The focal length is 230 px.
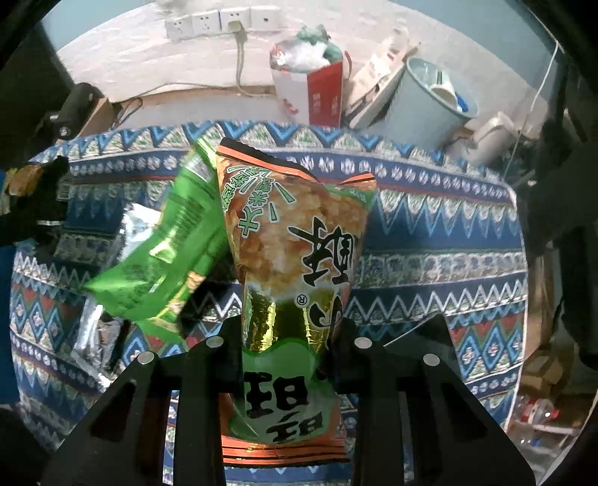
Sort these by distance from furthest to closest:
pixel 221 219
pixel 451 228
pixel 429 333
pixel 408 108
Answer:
1. pixel 408 108
2. pixel 451 228
3. pixel 429 333
4. pixel 221 219

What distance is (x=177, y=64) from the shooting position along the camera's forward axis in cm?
52.3

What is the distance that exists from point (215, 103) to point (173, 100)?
0.611 feet

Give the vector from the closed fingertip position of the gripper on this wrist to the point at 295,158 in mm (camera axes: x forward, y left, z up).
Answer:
(39, -4, 101)

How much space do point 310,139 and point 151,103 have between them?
2.814ft

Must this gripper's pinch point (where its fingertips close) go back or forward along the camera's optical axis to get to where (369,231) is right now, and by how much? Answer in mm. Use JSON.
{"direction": "forward", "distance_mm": 41}

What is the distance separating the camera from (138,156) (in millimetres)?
162

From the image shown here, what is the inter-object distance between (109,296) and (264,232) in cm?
10.6

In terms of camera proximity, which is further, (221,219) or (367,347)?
(221,219)

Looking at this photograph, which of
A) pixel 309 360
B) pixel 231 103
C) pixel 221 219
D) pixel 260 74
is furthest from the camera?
pixel 231 103

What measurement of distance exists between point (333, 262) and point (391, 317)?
11.4 cm

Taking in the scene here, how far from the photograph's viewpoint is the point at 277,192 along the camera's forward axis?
0.275 feet

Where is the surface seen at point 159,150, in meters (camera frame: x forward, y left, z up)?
(0.163, 0.110, 0.078)

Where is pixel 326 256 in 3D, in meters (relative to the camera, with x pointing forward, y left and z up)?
(0.082, -0.013, -0.005)

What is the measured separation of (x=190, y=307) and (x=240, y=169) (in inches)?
4.52

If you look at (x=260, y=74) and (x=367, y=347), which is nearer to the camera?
(x=367, y=347)

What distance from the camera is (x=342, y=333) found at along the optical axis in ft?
0.288

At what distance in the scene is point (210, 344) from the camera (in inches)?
3.11

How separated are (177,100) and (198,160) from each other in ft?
2.598

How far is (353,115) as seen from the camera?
0.588 metres

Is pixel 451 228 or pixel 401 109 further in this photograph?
pixel 401 109

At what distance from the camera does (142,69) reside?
1.653 feet

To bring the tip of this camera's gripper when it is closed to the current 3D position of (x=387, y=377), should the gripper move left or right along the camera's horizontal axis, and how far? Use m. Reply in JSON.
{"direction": "right", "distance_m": 0.030}

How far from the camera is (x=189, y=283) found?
11.3 centimetres

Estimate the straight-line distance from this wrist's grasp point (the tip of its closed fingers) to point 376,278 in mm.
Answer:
78

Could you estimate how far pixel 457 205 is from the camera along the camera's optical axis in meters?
0.173

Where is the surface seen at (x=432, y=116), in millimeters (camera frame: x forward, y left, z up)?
(432, -358, 313)
